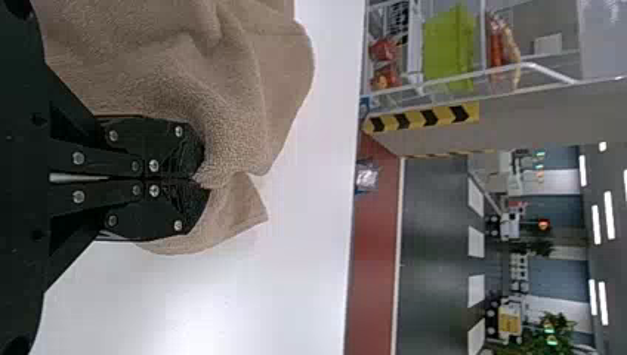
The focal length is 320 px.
**What is the distance between the camera and the point at [305, 250]?
a) 0.7 feet
b) 3.1 feet
c) 1.5 feet**
c) 1.5 feet

**Given the point at [518, 142] and the point at [68, 337], return the one closer to the camera.
a) the point at [518, 142]
b) the point at [68, 337]**
b) the point at [68, 337]

**Length of the straight line joining the point at [68, 337] and the point at [487, 302]?
a) 16.2 feet
b) 28.0 feet**
b) 28.0 feet

**What is the direct line distance between the point at [487, 52] and the point at [305, 250]?
a) 1.1 feet
b) 4.3 feet
c) 2.2 feet
d) 0.6 feet**
b) 4.3 feet

**Who is nearer to the camera, the point at [487, 302] or the point at [487, 52]?
a) the point at [487, 302]
b) the point at [487, 52]**
b) the point at [487, 52]

**Of the point at [426, 252] and the point at [561, 336], which one is farther from the camera?
a) the point at [561, 336]
b) the point at [426, 252]**
a) the point at [561, 336]

**I want to know how far the point at [561, 336] is from the point at [518, 142].
a) 24.6 feet
b) 41.5 feet**
a) 24.6 feet

